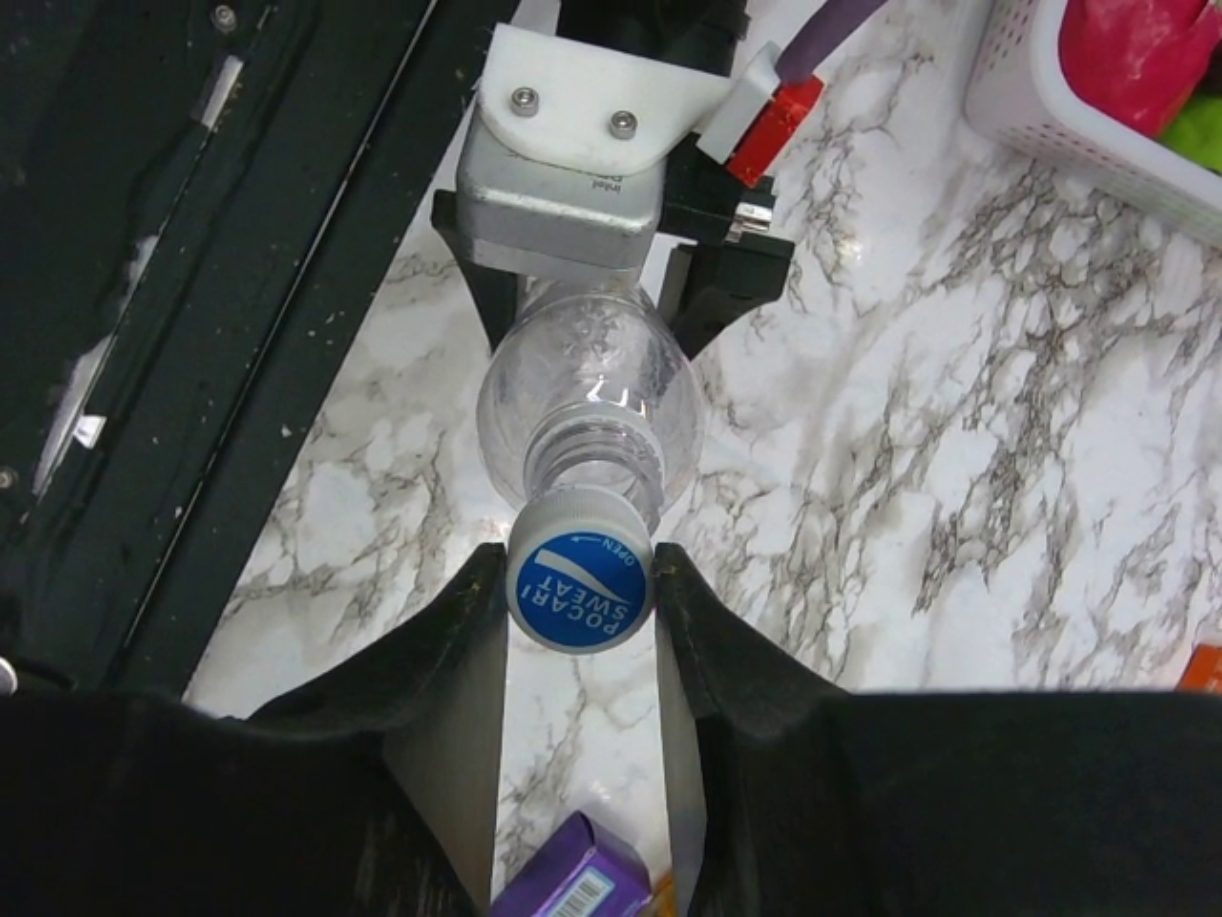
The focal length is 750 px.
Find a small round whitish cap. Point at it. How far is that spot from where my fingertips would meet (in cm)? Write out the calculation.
Where the fingertips would meet: pixel (585, 562), depth ≈ 14.9 cm
Small round whitish cap: pixel (579, 587), depth ≈ 13.4 cm
Forward = object depth - fingertip depth = 13.4 - 14.9 = -1.5 cm
Right of the fingertips ≈ 0.0 cm
Down from the fingertips ≈ 0.3 cm
Straight-line distance = √(forward² + right² + down²) = √((-1.5)² + 0.0² + 0.3²) = 1.5 cm
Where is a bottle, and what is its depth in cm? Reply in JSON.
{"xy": [592, 402], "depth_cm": 17.3}
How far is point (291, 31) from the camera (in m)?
0.36
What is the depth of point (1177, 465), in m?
0.52
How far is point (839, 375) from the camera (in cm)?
44.9
